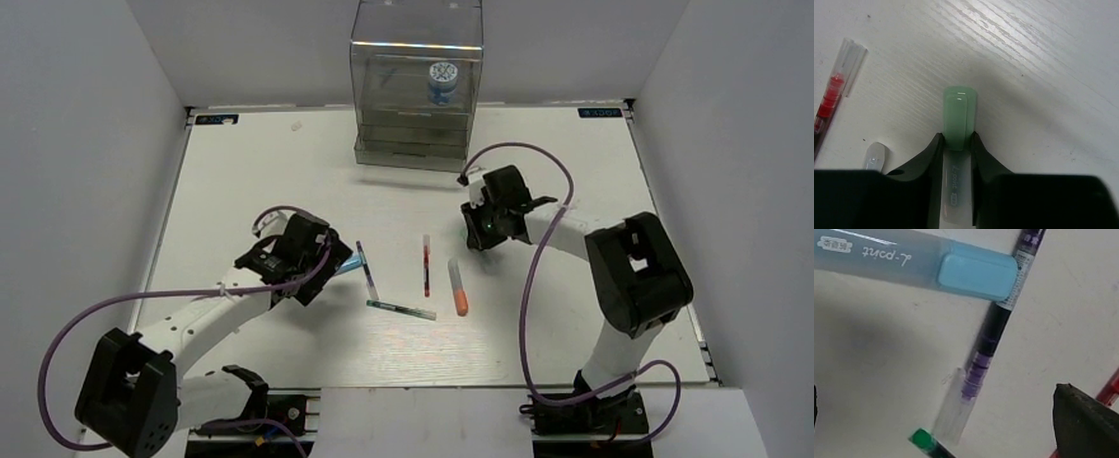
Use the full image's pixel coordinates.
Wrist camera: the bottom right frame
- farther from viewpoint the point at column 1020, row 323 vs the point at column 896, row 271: The point at column 1020, row 323
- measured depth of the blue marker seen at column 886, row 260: 6.8 inches
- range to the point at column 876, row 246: 6.6 inches
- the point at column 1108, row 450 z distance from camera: 3.9 inches
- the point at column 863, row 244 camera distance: 6.5 inches
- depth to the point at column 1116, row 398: 12.0 inches
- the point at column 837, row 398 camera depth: 7.9 inches
